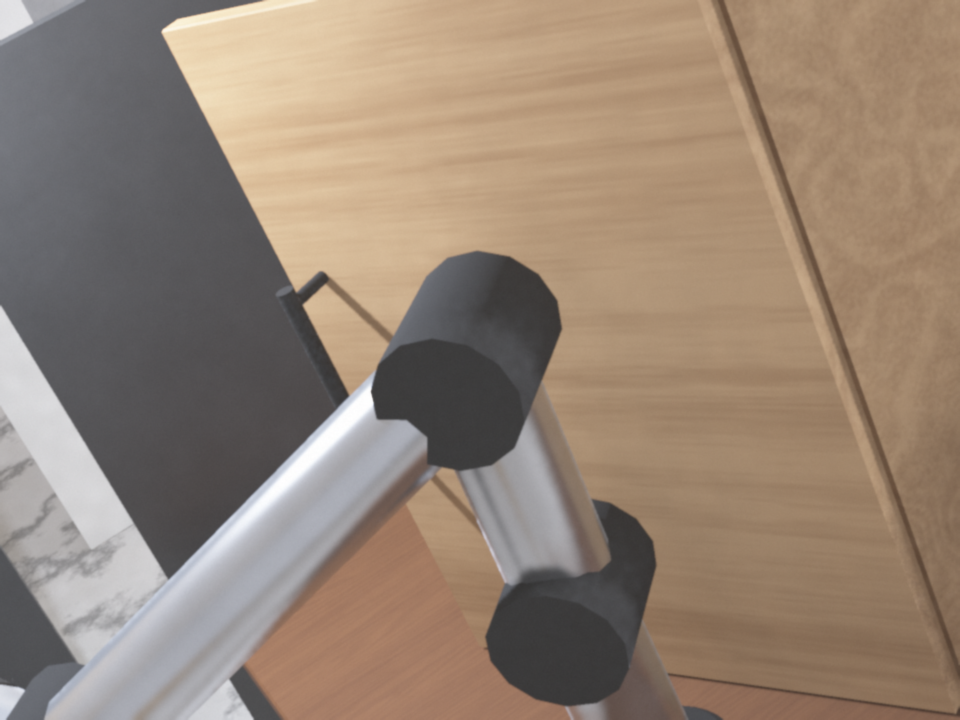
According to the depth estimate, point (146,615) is 823 millimeters from the camera.
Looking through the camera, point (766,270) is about 794 millimeters away.
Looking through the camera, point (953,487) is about 867 millimeters away.
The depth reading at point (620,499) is 955 millimeters.
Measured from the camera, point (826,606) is 913 millimeters away.
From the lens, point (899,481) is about 850 millimeters away.
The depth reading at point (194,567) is 816 millimeters.
